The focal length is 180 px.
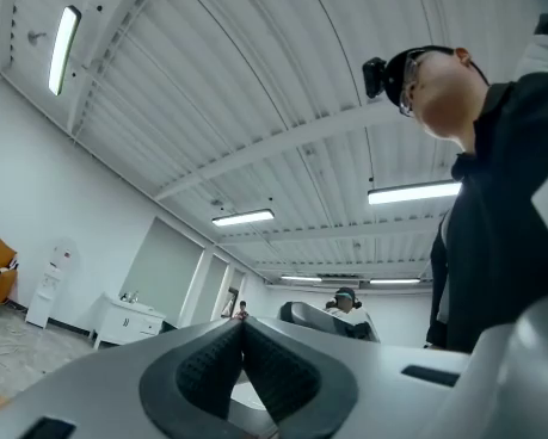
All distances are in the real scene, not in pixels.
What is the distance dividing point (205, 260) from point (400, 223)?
4.246 metres

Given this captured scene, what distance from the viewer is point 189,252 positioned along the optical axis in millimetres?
3932

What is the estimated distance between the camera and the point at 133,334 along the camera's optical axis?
1967mm

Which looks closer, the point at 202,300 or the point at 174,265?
the point at 174,265

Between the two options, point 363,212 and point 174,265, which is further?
point 174,265

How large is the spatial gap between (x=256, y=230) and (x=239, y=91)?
2.741 metres

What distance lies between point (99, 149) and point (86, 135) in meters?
0.352

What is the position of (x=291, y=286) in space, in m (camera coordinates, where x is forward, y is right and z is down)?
(5.276, 0.581, 2.035)

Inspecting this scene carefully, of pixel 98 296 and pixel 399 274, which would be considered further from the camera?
pixel 399 274

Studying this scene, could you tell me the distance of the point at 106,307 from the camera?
1779mm

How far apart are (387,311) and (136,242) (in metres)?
6.128

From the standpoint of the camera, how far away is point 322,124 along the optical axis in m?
1.642

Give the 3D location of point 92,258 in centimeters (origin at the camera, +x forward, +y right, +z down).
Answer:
(199.0, -292.2, 60.4)

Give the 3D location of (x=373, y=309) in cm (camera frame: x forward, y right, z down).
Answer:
(434.2, 274.2, 235.3)

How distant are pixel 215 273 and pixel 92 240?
317.3cm

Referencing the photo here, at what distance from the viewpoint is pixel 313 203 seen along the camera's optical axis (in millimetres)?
2832

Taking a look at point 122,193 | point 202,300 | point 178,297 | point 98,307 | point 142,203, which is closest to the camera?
point 98,307

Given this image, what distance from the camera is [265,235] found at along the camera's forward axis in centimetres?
388.0

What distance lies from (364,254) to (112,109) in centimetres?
530.6

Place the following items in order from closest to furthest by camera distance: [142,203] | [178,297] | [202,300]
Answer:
[142,203] < [178,297] < [202,300]

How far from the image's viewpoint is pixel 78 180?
1.884 m

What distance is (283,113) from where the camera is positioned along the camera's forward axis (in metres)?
1.688

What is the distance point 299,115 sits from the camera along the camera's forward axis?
1690mm
